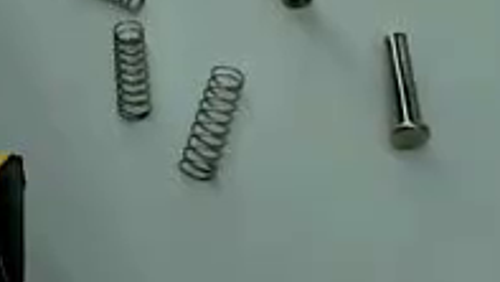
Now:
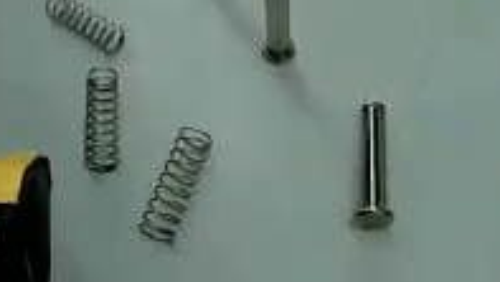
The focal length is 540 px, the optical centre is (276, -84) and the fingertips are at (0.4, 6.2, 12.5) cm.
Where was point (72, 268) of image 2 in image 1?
[105, 216]
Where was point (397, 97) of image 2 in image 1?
[415, 31]
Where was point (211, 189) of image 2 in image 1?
[245, 124]
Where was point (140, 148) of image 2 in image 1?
[168, 97]
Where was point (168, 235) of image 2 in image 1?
[207, 170]
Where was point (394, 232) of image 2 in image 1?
[430, 148]
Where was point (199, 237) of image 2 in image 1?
[237, 170]
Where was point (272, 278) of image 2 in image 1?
[315, 202]
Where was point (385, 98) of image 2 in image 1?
[405, 29]
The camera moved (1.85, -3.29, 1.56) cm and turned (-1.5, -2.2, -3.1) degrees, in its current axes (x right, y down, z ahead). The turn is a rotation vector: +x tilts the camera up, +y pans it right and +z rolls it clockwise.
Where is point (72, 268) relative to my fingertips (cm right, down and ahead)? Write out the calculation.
Match in image 1: (105, 216)
Lens distortion: too large to triangulate
Depth by eye ≈ 17.6 cm
Right of the camera ≈ -8.4 cm
Down from the camera ≈ 14.4 cm
From the fingertips = (right, down, depth) - fingertips = (-8.4, 14.4, 17.6) - (0.4, 6.2, 12.5) = (-8.8, 8.2, 5.1) cm
Would the fingertips close on that exact spot? no
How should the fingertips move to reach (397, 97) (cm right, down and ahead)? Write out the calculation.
Match in image 1: (415, 31)
Lens distortion: too large to triangulate
Depth by eye ≈ 24.8 cm
Right of the camera ≈ 5.9 cm
Down from the camera ≈ 8.8 cm
From the fingertips = (right, down, depth) - fingertips = (5.9, 8.8, 24.8) - (0.4, 6.2, 12.5) = (5.5, 2.6, 12.3) cm
Would the fingertips close on that exact spot? no
